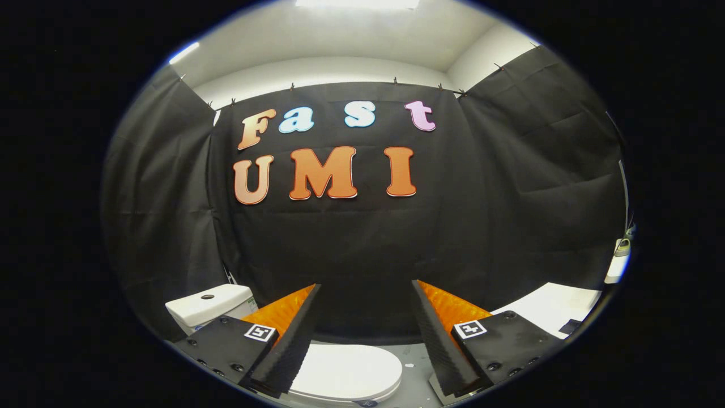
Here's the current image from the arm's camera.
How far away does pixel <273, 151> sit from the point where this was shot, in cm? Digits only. 120.1
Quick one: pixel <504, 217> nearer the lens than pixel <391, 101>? Yes
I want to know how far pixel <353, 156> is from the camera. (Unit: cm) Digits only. 118.1
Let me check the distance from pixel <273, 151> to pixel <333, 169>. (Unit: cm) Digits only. 52.5
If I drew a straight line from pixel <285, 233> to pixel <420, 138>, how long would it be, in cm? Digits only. 122.3
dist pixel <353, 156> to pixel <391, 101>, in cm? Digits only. 68.2
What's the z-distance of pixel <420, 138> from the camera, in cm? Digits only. 121.8
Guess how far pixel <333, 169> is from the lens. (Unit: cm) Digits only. 116.8
